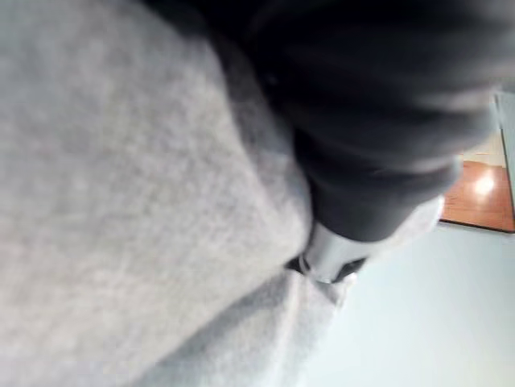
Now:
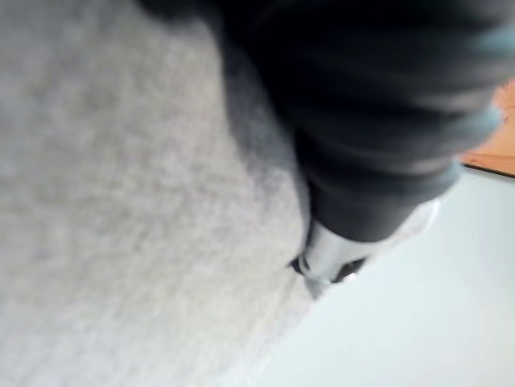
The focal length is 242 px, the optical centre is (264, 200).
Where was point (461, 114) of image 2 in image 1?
on the gripper
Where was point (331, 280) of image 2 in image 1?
on the gripper
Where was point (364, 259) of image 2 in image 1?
on the gripper
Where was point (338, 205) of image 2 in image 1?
on the gripper
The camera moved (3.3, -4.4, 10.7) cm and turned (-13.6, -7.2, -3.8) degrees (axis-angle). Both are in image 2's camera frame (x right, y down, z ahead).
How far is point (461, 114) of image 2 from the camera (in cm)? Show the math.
In image 1: it moves with the camera, so can't triangulate
Estimated depth ≈ 4.6 cm
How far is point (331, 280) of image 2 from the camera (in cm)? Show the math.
In image 1: it moves with the camera, so can't triangulate
Estimated depth ≈ 8.9 cm
